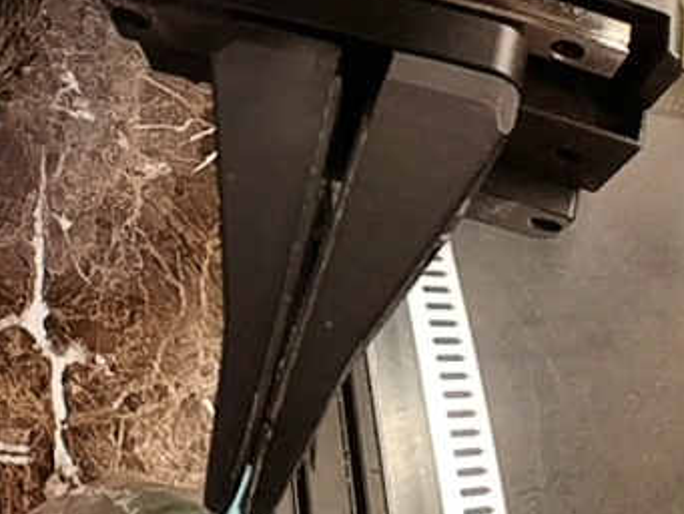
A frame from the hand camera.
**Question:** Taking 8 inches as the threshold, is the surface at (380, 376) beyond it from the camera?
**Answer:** Yes.

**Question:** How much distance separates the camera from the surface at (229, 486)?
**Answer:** 4.1 inches, roughly.

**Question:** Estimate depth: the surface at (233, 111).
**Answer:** About 3.9 inches from the camera.

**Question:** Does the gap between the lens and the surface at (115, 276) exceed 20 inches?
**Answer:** No.

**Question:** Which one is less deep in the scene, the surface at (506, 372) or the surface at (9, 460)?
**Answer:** Looks like the surface at (9, 460).

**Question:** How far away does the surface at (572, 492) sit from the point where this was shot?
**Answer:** About 14.3 inches from the camera.

